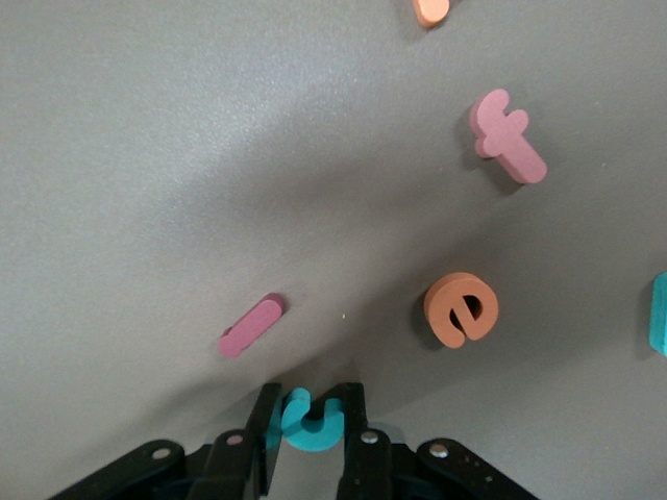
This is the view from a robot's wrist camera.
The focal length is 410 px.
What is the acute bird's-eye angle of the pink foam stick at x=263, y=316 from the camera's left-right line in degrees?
43 deg
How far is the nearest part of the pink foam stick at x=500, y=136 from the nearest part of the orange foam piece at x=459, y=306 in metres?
0.03 m
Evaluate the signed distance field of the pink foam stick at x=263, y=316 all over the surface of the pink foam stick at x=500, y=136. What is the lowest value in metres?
0.08 m
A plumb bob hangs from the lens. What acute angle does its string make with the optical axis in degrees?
13 deg
